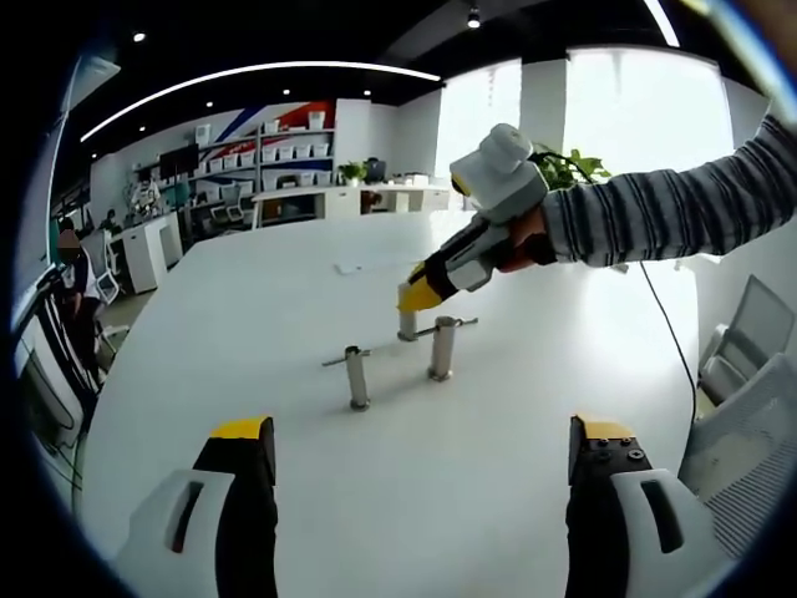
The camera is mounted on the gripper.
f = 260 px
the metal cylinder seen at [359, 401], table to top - 6.3 centimetres
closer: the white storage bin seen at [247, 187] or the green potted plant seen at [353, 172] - the green potted plant
